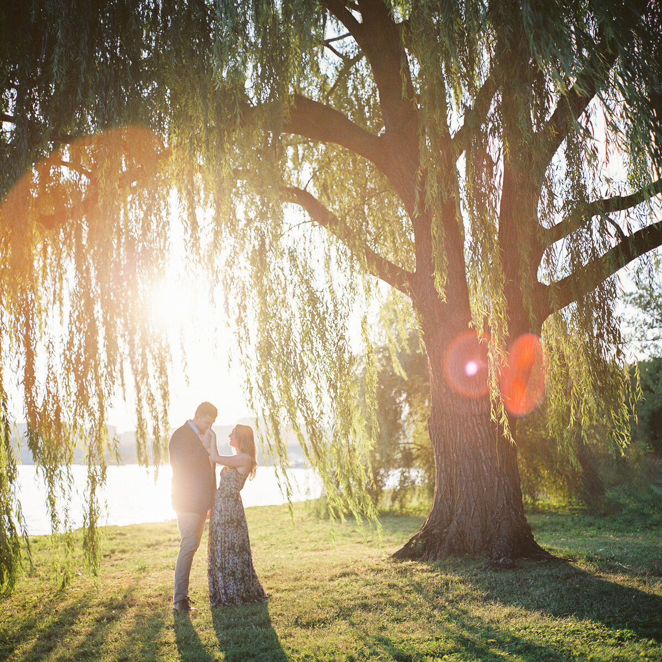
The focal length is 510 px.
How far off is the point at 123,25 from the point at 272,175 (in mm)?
1534

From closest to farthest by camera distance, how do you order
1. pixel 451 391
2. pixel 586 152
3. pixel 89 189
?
1. pixel 586 152
2. pixel 89 189
3. pixel 451 391

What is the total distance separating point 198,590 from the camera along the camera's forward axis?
4.93 m

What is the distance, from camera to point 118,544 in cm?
910

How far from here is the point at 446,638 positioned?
10.9 feet

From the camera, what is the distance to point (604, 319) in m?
4.39

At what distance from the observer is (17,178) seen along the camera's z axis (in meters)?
3.40

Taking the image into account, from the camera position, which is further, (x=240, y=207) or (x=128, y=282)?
(x=240, y=207)

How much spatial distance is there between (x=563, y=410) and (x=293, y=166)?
440cm

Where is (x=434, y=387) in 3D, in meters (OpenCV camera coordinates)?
(1.09, 0.60, 5.40)

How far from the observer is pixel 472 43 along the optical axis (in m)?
3.62

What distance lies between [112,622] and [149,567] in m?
2.79

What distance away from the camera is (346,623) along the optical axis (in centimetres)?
369

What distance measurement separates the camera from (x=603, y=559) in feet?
16.7

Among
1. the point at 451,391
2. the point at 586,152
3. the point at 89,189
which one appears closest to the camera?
the point at 586,152

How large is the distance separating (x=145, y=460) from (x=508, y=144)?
134 inches

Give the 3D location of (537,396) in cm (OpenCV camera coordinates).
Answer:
(384, 123, 957)

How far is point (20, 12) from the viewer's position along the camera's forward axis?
365 cm

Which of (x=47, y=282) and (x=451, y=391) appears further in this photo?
(x=451, y=391)

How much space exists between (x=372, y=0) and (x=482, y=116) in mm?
2734

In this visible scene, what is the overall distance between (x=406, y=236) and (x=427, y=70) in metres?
3.00

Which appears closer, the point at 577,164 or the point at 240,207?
the point at 577,164

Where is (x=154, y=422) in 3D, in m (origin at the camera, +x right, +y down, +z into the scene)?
(-1.23, 0.64, 3.59)
